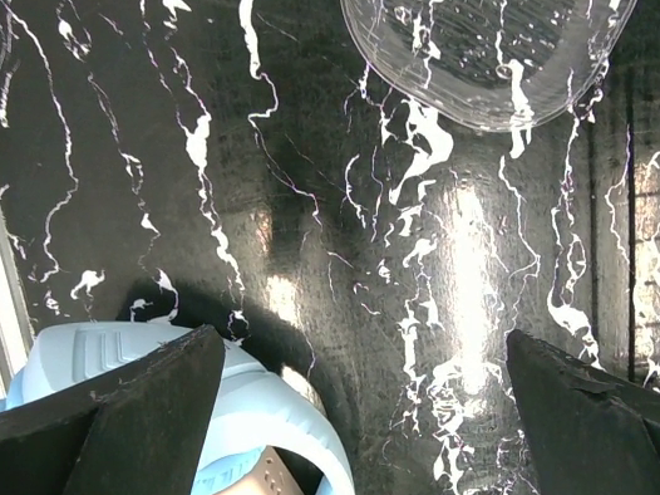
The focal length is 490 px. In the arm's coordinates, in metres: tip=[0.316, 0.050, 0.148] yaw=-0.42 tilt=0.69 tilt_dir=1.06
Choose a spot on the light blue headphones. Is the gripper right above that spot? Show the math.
Light blue headphones: pixel (259, 413)
Going straight down, the gripper lands at: (352, 265)
Gap right in the picture ≈ -0.044 m
Gap up in the picture ≈ -0.058 m
Picture right, in the arm's axes = (cos(yaw), sin(yaw)) = (cos(-0.42), sin(-0.42)) = (0.913, -0.408)
Picture up, in the arm's axes = (-sin(yaw), cos(yaw)) = (0.408, 0.913)
Move = gap right × picture right + gap up × picture up = -0.044 × (0.913, -0.408) + (-0.058) × (0.408, 0.913) = (-0.064, -0.035) m
Goal = tip + move = (0.316, 0.050) + (-0.064, -0.035) = (0.252, 0.015) m
Distance to move = √((-0.064)² + (-0.035)²) = 0.073 m
Lined up (within 0.02 m)? 0.073 ≥ 0.02, so no
